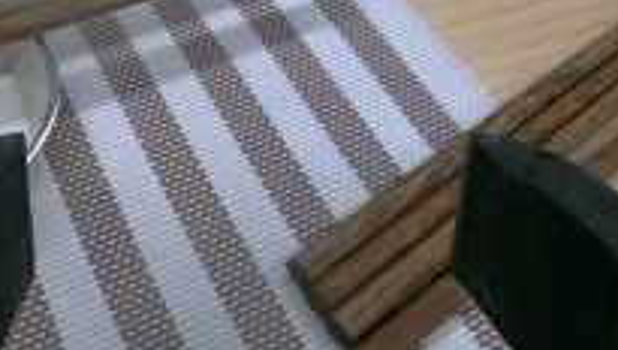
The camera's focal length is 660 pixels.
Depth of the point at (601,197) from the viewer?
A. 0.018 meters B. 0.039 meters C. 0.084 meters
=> C
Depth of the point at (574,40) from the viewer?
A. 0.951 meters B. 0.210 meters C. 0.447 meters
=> B
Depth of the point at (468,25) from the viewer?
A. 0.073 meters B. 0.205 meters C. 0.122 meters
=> B
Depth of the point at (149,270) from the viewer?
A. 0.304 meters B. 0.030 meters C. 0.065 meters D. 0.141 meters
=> D
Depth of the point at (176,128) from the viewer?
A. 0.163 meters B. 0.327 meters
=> A
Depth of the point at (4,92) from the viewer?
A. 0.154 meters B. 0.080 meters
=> A
